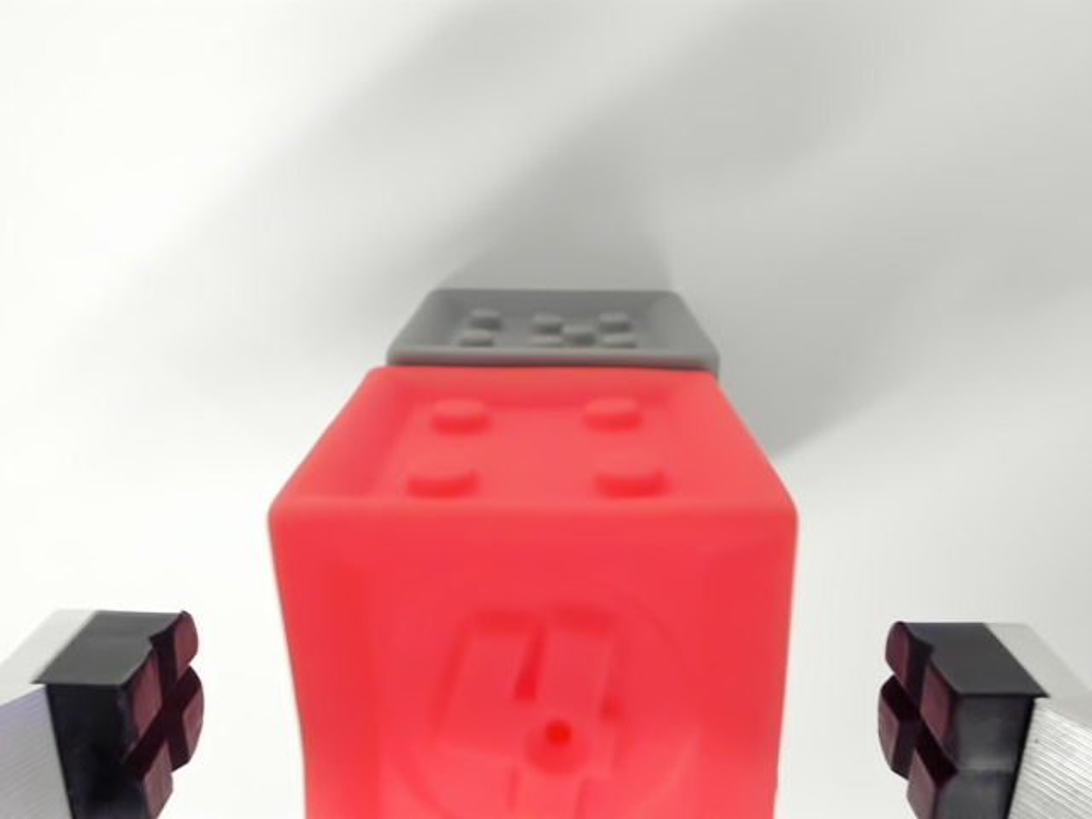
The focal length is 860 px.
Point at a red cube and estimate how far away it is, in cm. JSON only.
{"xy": [536, 562], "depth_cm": 9.1}
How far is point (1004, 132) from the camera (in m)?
0.178
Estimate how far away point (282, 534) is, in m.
0.087
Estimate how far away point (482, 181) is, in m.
0.181
